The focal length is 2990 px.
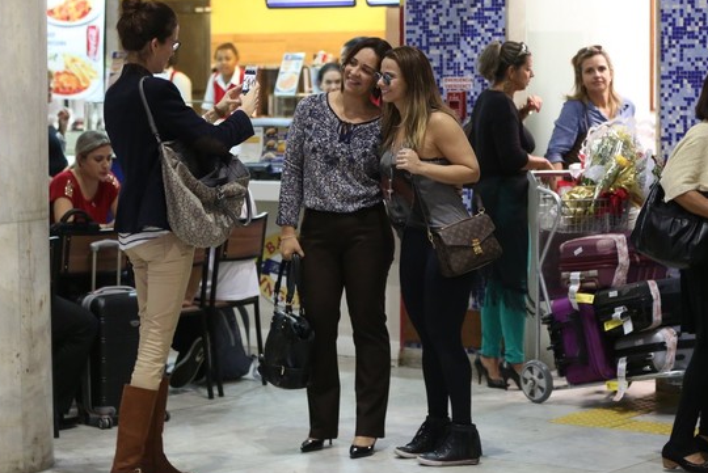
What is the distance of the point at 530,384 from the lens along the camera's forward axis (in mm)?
15972

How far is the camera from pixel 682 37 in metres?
15.8

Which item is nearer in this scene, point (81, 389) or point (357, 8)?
point (81, 389)

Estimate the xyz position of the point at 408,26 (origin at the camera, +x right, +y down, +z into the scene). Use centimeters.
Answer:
(33, -127, 1814)

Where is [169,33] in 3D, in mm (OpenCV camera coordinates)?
(-744, -820, 12063)

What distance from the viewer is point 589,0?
18925 mm

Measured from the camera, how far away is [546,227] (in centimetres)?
1610

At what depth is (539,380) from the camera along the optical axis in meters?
15.9

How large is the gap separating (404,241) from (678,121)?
10.5ft

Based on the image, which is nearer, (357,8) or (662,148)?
(662,148)

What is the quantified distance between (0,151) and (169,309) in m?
1.08

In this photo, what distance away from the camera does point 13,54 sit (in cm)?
1248

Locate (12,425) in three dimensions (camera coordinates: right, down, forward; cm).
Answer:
(-144, 80, 1261)

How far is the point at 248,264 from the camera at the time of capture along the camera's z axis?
17.3 meters

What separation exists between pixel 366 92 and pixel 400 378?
14.9 feet

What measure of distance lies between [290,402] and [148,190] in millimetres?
4651

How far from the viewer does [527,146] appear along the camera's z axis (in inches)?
665

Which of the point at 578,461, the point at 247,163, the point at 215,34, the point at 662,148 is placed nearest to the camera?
the point at 578,461

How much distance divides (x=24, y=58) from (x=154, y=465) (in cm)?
180

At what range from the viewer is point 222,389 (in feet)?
54.8

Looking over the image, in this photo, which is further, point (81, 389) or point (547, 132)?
point (547, 132)

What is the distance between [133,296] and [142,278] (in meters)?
3.10

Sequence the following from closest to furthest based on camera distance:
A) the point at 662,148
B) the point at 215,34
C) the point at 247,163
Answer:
the point at 662,148 < the point at 247,163 < the point at 215,34
